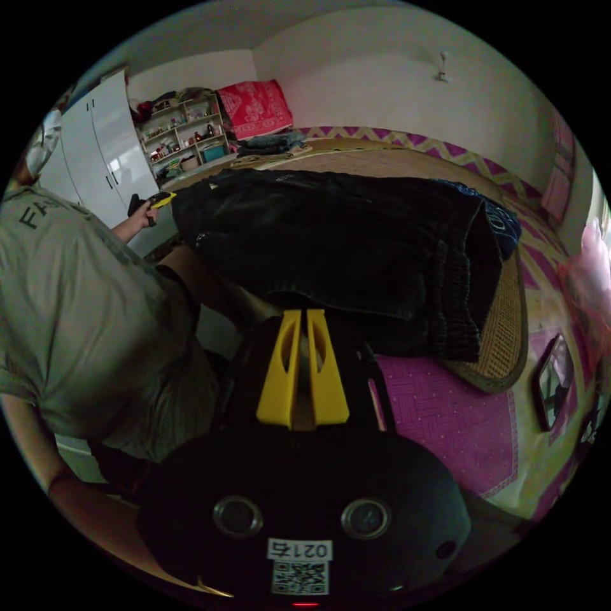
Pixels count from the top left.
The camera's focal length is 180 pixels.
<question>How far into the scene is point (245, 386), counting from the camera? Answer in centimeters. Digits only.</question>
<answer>6.9</answer>
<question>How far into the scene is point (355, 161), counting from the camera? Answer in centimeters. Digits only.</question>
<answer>78.2</answer>
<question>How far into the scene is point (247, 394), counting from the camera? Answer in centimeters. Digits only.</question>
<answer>6.6</answer>
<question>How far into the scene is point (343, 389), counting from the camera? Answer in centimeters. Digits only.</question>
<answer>6.8</answer>
